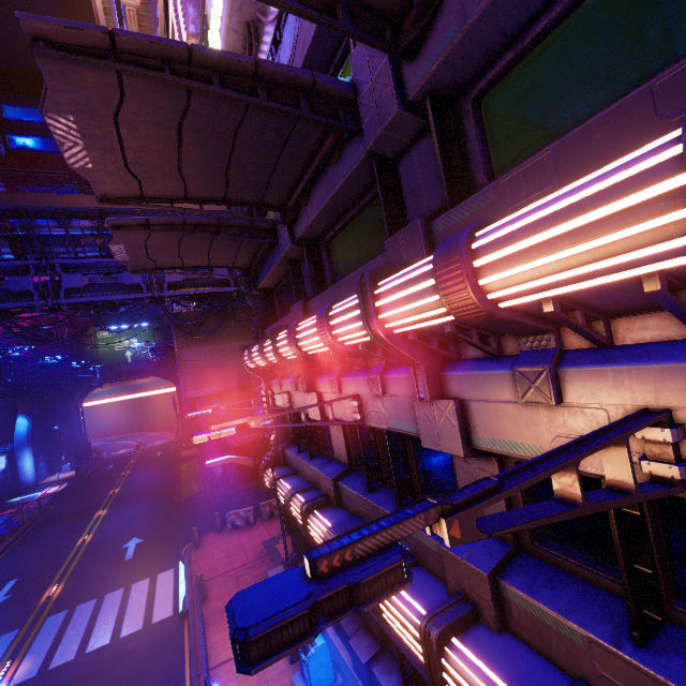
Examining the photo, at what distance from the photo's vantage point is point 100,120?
16.8ft

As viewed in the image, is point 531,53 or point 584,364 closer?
point 584,364

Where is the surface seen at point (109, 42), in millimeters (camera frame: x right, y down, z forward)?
(-2751, -3547, 4047)

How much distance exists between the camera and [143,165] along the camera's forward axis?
250 inches

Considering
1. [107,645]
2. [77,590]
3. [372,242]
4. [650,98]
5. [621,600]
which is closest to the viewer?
[650,98]

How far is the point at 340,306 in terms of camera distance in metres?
5.51

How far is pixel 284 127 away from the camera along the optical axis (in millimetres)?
5949

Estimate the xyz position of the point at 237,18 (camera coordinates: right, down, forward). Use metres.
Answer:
(-2.45, -7.51, 7.95)

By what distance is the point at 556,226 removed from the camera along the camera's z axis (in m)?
2.31

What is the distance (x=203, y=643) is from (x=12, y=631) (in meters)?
11.0

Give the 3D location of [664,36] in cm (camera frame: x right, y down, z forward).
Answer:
(267, -254, 285)

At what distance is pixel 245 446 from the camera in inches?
1105

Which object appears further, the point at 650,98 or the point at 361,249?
the point at 361,249

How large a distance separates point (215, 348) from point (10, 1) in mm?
68410

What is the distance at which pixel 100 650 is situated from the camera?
478 inches

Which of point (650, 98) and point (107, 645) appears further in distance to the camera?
point (107, 645)

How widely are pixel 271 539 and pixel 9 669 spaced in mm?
9784

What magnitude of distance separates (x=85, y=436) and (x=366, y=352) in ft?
189

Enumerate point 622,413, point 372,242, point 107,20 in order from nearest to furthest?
1. point 622,413
2. point 372,242
3. point 107,20

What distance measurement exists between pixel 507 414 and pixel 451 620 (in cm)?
286

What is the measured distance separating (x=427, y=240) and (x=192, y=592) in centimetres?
1686

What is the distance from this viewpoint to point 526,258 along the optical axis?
8.39 ft

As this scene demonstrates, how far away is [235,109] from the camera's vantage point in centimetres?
543
